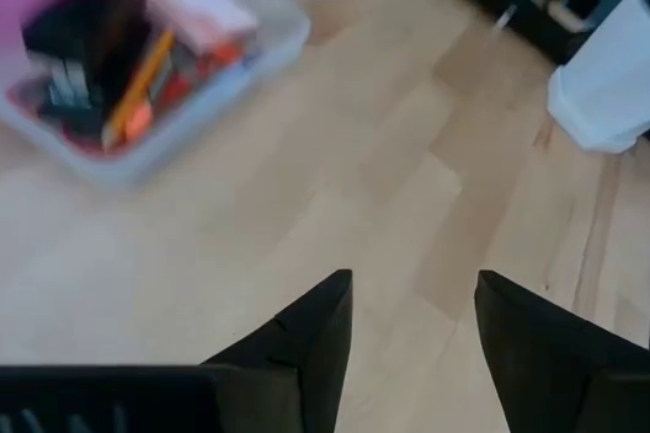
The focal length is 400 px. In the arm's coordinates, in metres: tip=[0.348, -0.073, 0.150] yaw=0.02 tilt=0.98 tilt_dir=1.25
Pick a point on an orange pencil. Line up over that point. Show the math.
Orange pencil: at (155, 57)
Spot straight below the gripper: (269, 387)
Offset right in the image ≈ -0.119 m
Offset up in the image ≈ 0.212 m
Image right, in the arm's axes = (cos(yaw), sin(yaw)) = (cos(0.02), sin(0.02)) = (1.000, 0.020)
Image up, in the arm's axes = (-sin(yaw), cos(yaw)) = (-0.020, 1.000)
Move = offset right × image right + offset up × image up = -0.119 × (1.000, 0.020) + 0.212 × (-0.020, 1.000) = (-0.123, 0.210) m
Target = tip + move = (0.348, -0.073) + (-0.123, 0.210) = (0.225, 0.137) m
Length of the move = √((-0.123)² + 0.210²) = 0.243 m
Lined up already (within 0.02 m)? 0.243 ≥ 0.02, so no
